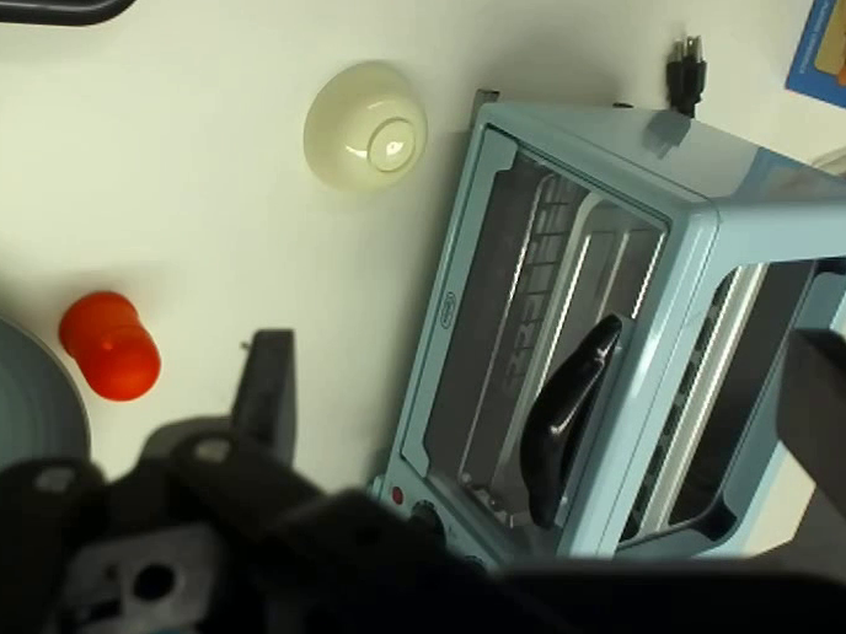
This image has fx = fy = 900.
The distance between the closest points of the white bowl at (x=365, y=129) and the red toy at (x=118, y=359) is 5 inches.
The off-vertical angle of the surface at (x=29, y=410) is 57°.
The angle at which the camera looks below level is 42°.
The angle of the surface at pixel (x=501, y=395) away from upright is 16°.
